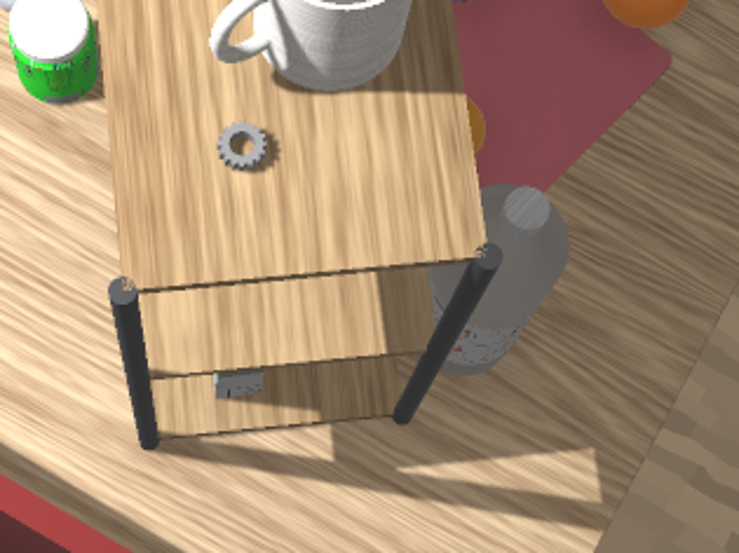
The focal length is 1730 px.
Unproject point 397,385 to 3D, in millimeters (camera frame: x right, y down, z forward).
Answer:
(23, 89, 1424)

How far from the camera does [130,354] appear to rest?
1079mm

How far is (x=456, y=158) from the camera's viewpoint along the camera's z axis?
3.297 ft

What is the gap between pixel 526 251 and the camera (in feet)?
3.89

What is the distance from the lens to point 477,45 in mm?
1526

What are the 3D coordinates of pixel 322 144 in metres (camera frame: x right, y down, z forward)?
(-0.027, -0.076, 1.000)

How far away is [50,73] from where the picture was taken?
1.41 meters

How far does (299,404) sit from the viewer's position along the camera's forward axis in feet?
4.63

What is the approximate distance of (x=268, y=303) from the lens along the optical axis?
3.944 ft

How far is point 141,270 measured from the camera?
97.0cm
